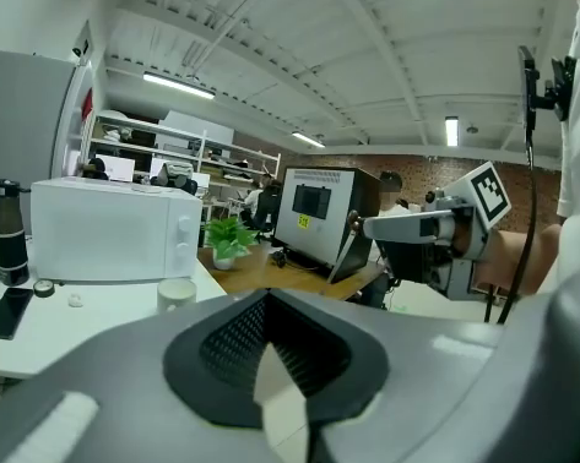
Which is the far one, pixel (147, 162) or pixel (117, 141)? pixel (147, 162)
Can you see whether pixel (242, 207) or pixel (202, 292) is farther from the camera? pixel (242, 207)
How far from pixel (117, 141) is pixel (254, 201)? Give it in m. roughly 2.6 m
